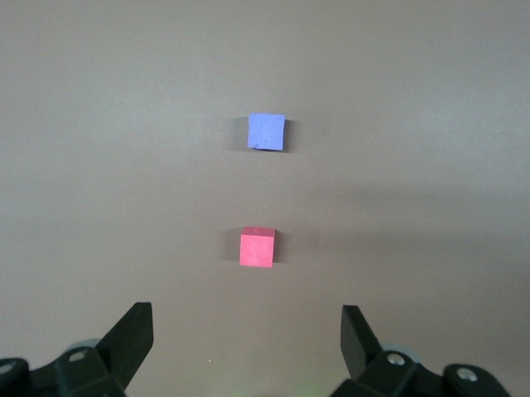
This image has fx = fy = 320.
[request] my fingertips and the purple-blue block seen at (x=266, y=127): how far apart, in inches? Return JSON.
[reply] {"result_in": 16.9}
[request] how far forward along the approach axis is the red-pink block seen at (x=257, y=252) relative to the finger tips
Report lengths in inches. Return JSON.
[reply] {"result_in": 16.4}
